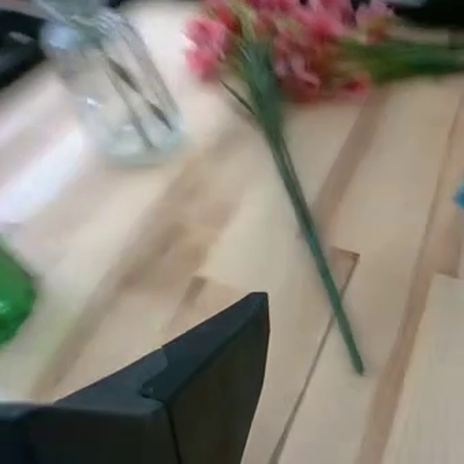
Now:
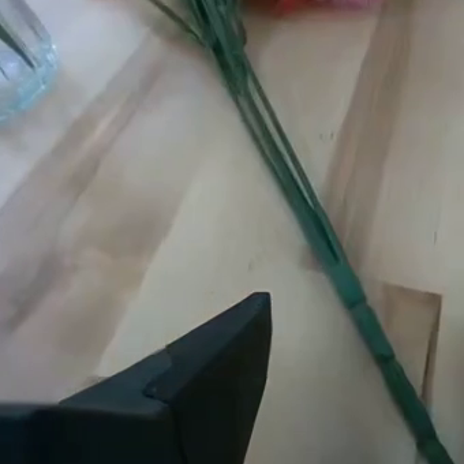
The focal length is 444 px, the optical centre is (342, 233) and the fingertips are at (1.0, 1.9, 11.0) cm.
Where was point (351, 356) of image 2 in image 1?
[312, 281]
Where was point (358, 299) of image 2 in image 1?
[319, 254]
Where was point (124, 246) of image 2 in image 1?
[211, 224]
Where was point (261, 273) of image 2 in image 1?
[277, 240]
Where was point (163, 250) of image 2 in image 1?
[230, 227]
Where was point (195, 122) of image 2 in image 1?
[252, 164]
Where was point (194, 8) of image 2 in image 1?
[257, 101]
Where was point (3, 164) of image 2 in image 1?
[154, 182]
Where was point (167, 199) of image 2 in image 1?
[234, 203]
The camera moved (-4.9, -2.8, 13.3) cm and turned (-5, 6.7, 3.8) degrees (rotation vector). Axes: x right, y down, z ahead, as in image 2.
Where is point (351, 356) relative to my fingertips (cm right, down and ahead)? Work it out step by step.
In image 1: (312, 281)
Lens distortion: small
Corrected for the turn = (312, 281) rotated by (5, -6.7, -3.8) degrees = (262, 246)
Disparity in y = 246 - 356 = -110 px
Pixels from centre = 246 - 233 = 13 px
Depth = (focal length × move down - pixels from centre × move ahead) / disparity = (444 × (-2.8) - 13 × 13.3) / (-110) = (-1243.2 - 172.9) / (-110) = -1416.1 / (-110) = 12.9 cm
Right of the camera = (x - centre x) × depth / focal length = (351 - 342) × 12.9 / 444 = 0.3 cm
Down from the camera = (y - centre y) × depth / focal length = (356 - 233) × 12.9 / 444 = 3.6 cm
Offset = (right, down, depth) - fingertips = (0.3, 3.6, 12.9) - (1.0, 1.9, 11.0) = (-0.7, 1.7, 1.9) cm
If I closed now, would that point be between the fingertips? no
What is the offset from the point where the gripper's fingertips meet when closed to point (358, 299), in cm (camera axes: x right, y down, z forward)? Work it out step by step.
In image 1: (319, 254)
Lens distortion: small
Corrected for the turn = (319, 254) rotated by (5, -6.7, -3.8) degrees = (267, 218)
Disparity in x = 267 - 358 = -91 px
Pixels from centre = 267 - 342 = -75 px
Depth = (focal length × move right - pixels from centre × move ahead) / disparity = (444 × (-4.9) - (-75) × 13.3) / (-91) = (-2175.6 - (-997.5)) / (-91) = -1178.1 / (-91) = 12.9 cm
Right of the camera = (x - centre x) × depth / focal length = (358 - 342) × 12.9 / 444 = 0.5 cm
Down from the camera = (y - centre y) × depth / focal length = (299 - 233) × 12.9 / 444 = 1.9 cm
Offset = (right, down, depth) - fingertips = (0.5, 1.9, 12.9) - (1.0, 1.9, 11.0) = (-0.5, 0.0, 1.9) cm
If I closed now, would that point be between the fingertips? no
